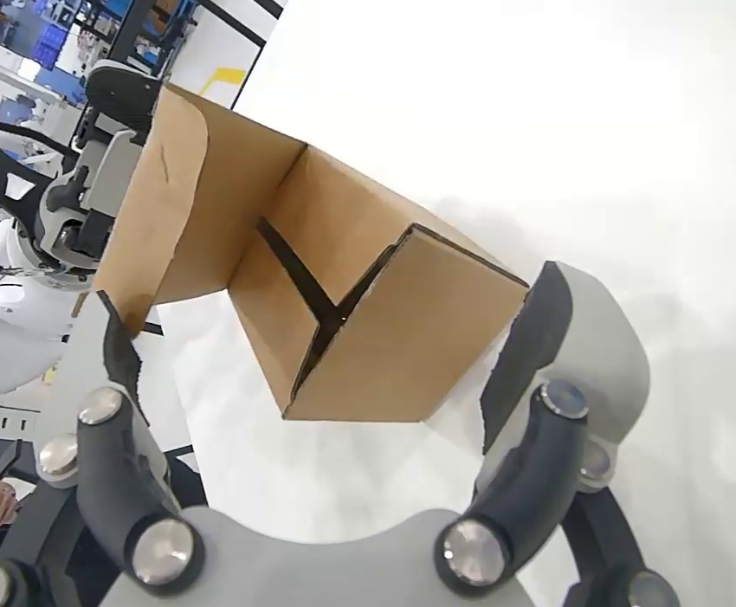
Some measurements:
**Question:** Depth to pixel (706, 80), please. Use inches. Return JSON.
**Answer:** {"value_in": 6.2}

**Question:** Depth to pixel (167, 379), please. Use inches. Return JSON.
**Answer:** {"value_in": 71.8}

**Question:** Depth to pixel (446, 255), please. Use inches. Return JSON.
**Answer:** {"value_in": 5.8}

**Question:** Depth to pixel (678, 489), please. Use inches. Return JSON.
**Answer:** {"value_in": 5.6}

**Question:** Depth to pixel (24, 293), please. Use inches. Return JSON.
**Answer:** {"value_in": 11.7}

